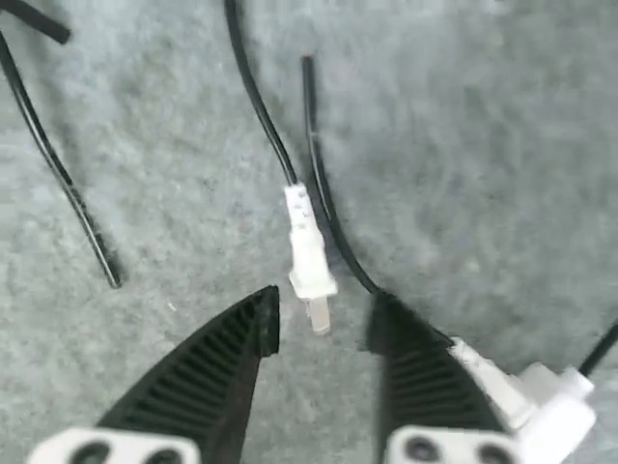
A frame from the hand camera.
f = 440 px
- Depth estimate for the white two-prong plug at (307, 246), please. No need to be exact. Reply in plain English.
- The distance between the lens and the white two-prong plug at (307, 246) is 0.15 meters.
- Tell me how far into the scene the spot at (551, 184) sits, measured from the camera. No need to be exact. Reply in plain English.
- The spot at (551, 184) appears at a camera distance of 0.16 meters.
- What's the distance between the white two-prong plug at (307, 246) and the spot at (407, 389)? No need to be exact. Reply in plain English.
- Straight-line distance, the white two-prong plug at (307, 246) to the spot at (407, 389): 0.07 meters.
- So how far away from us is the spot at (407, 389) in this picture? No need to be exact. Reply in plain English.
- The picture puts the spot at (407, 389) at a depth of 0.09 meters.
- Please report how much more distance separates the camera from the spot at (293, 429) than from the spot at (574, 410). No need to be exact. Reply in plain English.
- The spot at (293, 429) is more remote from the camera than the spot at (574, 410) by 0.04 meters.
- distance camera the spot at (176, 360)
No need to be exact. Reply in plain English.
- From where the picture was taken, the spot at (176, 360) is about 0.10 meters away.
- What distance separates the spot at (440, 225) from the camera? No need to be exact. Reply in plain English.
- Looking through the camera, the spot at (440, 225) is about 0.17 meters away.
